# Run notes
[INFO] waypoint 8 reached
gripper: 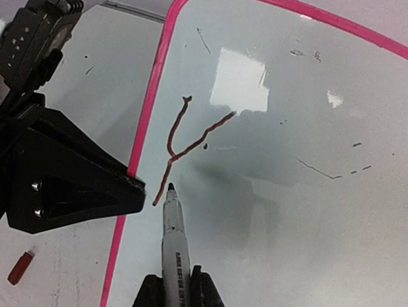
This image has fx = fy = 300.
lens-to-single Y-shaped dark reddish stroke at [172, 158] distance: 17.3 centimetres
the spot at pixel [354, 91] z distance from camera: 13.5 centimetres
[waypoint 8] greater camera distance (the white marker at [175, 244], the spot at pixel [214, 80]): The spot at pixel [214, 80]
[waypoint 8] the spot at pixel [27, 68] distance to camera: 12.5 centimetres
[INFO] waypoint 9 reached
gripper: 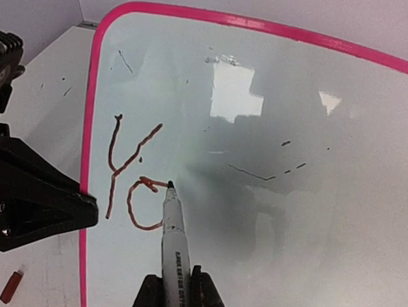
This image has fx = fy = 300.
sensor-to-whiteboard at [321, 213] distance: 15.2 centimetres
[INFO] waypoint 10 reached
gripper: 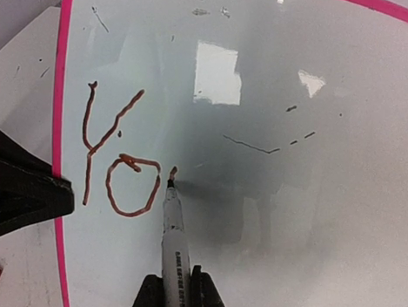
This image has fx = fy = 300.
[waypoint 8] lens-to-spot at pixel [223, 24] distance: 14.4 centimetres
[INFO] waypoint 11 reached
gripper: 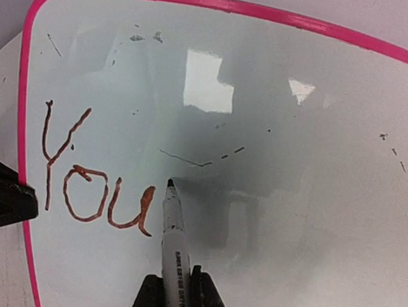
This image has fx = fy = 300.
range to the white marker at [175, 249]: 10.6 centimetres
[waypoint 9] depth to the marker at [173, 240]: 11.2 centimetres
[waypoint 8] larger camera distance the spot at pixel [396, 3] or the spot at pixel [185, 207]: The spot at pixel [396, 3]
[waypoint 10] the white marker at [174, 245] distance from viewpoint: 10.9 centimetres
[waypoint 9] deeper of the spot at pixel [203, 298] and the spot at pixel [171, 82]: The spot at pixel [171, 82]
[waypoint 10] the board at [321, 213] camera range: 13.7 centimetres
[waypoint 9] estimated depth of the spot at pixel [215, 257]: 17.7 centimetres
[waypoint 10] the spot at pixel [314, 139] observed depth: 12.6 centimetres
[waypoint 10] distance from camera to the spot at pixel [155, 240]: 16.2 centimetres
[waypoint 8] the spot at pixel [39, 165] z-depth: 14.6 centimetres
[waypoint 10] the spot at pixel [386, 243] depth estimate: 13.5 centimetres
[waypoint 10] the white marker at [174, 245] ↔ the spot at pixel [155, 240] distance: 5.7 centimetres
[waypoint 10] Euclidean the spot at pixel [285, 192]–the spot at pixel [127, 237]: 9.2 centimetres
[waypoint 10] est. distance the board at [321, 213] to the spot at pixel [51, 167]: 15.2 centimetres
